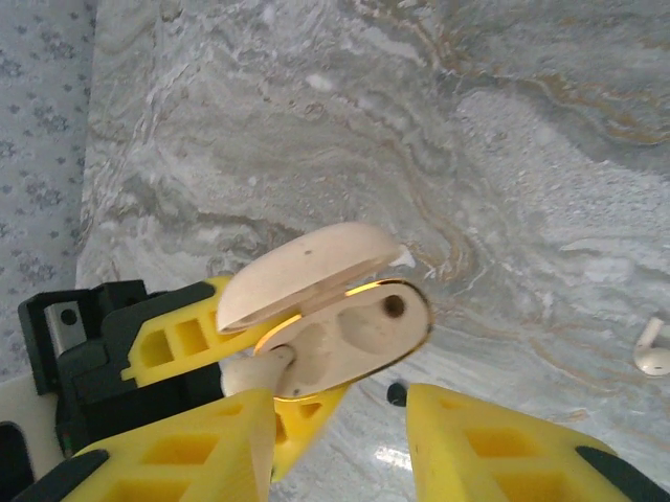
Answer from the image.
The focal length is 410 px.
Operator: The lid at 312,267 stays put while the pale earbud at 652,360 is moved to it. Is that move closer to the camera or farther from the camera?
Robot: closer
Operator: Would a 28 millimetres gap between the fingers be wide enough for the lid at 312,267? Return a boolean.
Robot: true
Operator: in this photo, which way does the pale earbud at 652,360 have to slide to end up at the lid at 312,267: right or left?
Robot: left
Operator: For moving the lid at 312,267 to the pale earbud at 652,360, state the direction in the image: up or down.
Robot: down
